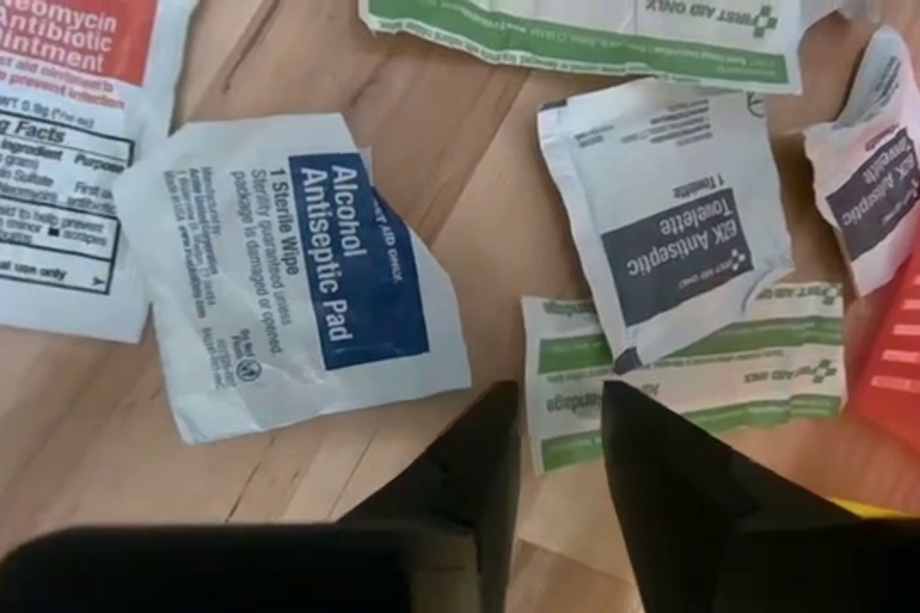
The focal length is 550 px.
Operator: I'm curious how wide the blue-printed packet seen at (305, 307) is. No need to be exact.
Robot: It measures about 0.04 metres.
